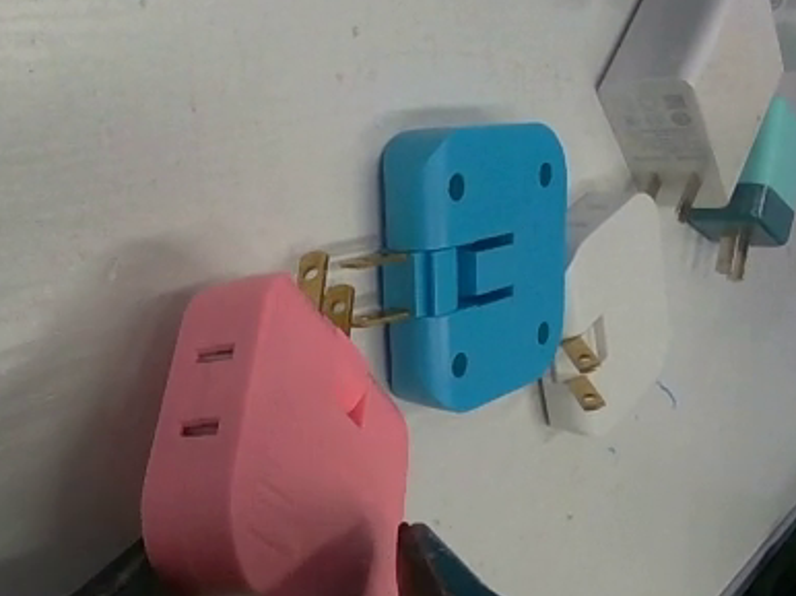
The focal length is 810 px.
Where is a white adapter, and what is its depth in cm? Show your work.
Location: (615, 322)
Endpoints: (593, 434), (632, 193)
Size in the image = sqrt((632 - 593)^2 + (434 - 193)^2) = 244 px
Real size ≈ 7.1 cm
Depth = focal length * real size / size in the image = 810 * 7.1 / 244 = 23.6 cm
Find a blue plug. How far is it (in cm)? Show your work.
Location: (473, 269)
Endpoints: (471, 126), (471, 409)
Size in the image = 409 - 126 = 283 px
Real size ≈ 6.3 cm
Depth = focal length * real size / size in the image = 810 * 6.3 / 283 = 18.0 cm
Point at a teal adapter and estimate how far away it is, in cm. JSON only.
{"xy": [757, 217], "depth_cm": 27.9}
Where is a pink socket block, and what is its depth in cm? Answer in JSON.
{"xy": [275, 477], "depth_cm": 12.2}
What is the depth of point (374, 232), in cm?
17.8
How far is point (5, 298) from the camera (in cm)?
12.3
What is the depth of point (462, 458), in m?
0.219
